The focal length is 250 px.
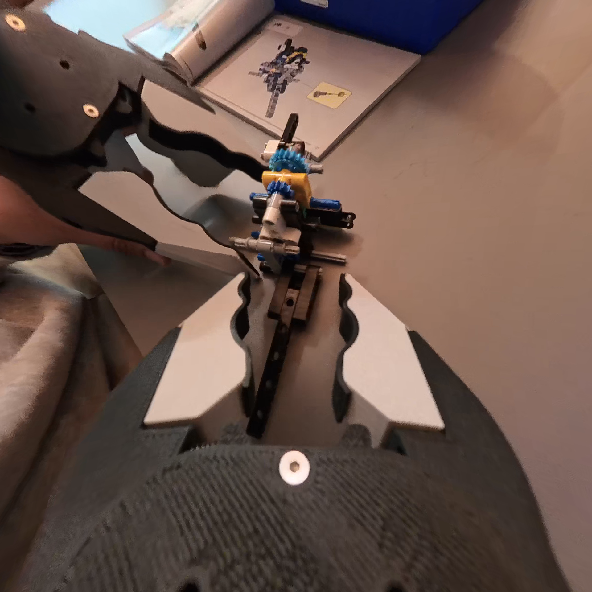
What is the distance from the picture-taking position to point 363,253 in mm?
166

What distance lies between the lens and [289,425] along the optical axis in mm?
141

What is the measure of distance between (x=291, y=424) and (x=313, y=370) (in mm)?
33

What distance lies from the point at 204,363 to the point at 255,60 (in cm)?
32.1

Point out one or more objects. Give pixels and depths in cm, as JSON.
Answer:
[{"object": "assembly", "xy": [288, 184], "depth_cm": 13.0}, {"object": "blue box", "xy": [384, 22], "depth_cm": 21.2}]

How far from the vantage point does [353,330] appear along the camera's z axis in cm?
9.7

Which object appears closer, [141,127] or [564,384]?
[564,384]

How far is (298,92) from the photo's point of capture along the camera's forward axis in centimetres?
22.8

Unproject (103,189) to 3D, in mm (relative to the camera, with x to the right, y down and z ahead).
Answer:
(-96, -53, 124)

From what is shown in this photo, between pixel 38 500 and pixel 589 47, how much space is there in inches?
18.75

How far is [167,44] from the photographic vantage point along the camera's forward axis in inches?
11.64

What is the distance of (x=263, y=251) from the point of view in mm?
141

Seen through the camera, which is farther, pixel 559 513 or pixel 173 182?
pixel 173 182

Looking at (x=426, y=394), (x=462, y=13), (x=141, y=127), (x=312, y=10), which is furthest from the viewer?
(x=312, y=10)

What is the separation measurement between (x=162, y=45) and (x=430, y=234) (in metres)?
0.385

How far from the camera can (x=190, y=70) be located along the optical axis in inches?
10.03

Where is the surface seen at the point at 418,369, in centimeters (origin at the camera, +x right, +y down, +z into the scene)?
(3.7, 2.3, 7.6)

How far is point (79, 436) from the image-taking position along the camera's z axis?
0.174m
